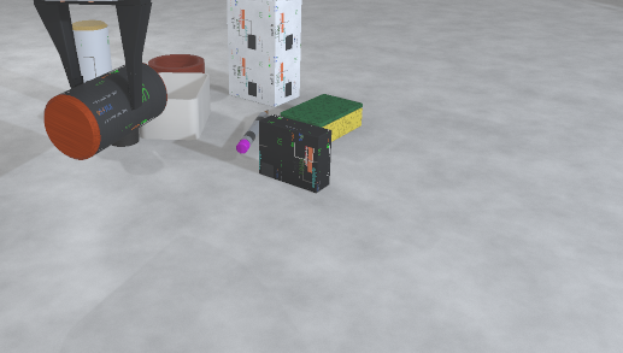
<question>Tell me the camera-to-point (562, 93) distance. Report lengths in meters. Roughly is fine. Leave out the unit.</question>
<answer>1.03</answer>
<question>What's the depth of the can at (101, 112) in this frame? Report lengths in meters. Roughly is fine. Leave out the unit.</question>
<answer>0.55</answer>
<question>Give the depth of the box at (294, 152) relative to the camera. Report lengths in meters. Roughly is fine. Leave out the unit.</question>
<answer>0.68</answer>
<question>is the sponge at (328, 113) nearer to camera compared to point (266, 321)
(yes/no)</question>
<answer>No.</answer>
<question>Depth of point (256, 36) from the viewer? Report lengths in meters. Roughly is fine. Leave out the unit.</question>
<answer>0.90</answer>
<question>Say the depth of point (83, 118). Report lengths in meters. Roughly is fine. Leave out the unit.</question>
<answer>0.54</answer>
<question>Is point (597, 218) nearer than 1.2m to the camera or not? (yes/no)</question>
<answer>Yes.</answer>
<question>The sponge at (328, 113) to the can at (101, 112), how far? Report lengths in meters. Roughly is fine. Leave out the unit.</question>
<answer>0.34</answer>
